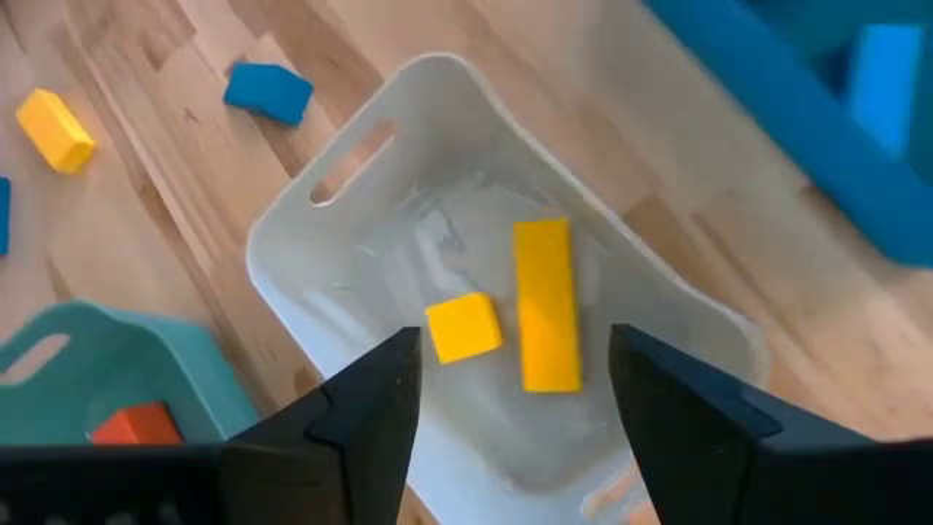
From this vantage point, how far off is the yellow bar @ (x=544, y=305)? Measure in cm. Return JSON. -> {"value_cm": 24.9}
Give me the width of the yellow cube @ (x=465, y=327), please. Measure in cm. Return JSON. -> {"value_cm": 3.6}
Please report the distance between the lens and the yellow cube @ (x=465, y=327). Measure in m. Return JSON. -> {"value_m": 0.252}
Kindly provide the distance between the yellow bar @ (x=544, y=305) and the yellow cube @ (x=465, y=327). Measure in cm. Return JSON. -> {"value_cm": 4.3}
